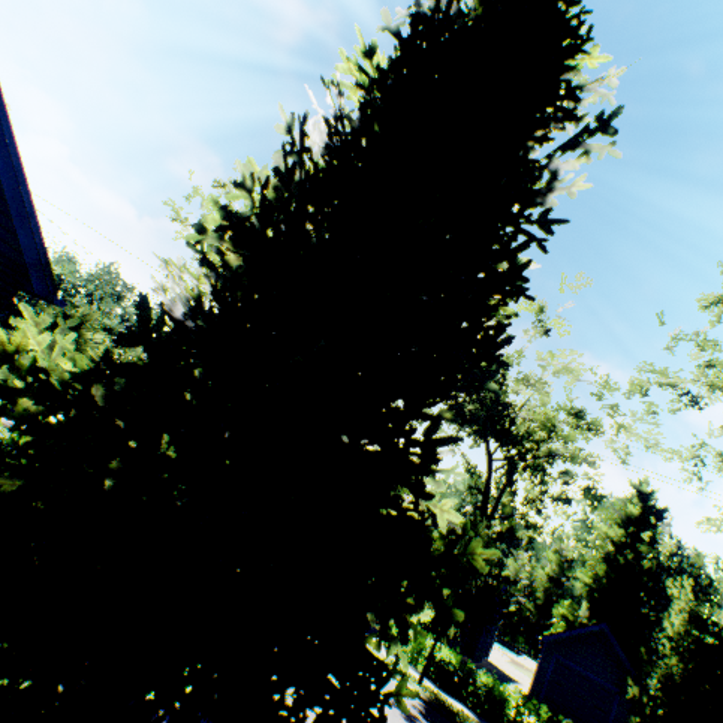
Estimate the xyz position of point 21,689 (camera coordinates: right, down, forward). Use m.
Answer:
(-2.91, 2.82, 4.50)

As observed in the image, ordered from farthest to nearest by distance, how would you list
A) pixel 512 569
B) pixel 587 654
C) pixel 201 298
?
pixel 512 569
pixel 587 654
pixel 201 298

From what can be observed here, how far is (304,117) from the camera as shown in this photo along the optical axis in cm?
607

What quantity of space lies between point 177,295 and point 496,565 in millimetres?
18076

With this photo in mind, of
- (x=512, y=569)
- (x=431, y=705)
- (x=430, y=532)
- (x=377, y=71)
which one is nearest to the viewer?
(x=430, y=532)

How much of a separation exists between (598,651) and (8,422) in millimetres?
33863

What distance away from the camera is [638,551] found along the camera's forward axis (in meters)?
54.4

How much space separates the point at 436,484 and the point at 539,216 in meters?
4.29

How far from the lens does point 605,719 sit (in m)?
24.4

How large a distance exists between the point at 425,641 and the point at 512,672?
20960 mm

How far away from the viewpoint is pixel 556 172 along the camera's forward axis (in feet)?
25.6

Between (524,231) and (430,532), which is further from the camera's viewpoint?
(524,231)

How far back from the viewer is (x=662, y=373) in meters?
25.3

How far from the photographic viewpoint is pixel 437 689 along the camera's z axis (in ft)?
62.3

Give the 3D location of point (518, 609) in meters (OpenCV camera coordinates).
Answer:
(22.26, 34.56, 66.96)

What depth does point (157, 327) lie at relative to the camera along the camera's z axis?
413 cm

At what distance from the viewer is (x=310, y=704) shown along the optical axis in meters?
4.99

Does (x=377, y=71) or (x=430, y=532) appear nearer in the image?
(x=430, y=532)

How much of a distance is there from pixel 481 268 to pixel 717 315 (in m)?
19.0

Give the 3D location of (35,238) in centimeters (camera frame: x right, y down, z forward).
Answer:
(-537, -207, 830)

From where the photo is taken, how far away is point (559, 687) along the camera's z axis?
2588 cm

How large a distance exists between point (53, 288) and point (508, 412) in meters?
18.2

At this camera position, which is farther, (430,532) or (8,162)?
(8,162)
